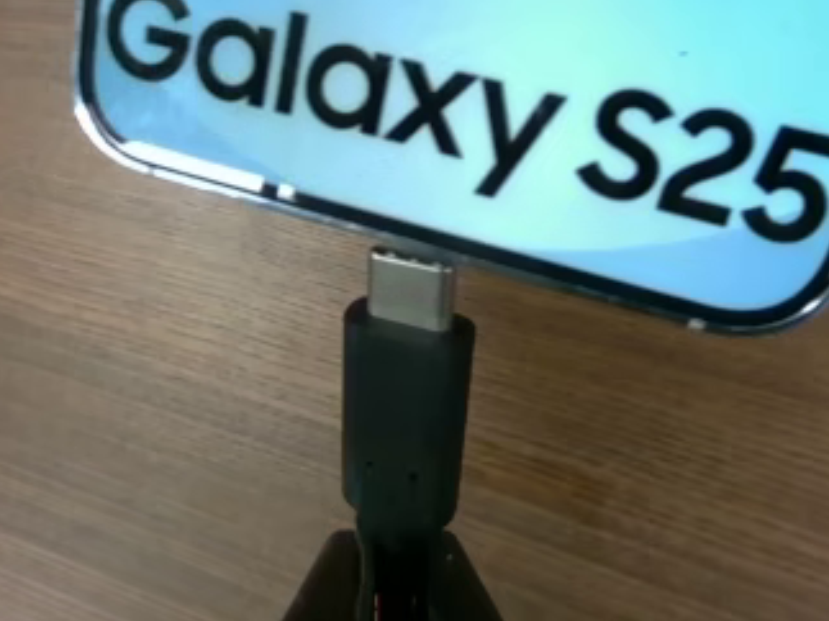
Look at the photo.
How far off is the phone from the hand's fingertips (m)?
=> 0.063 m
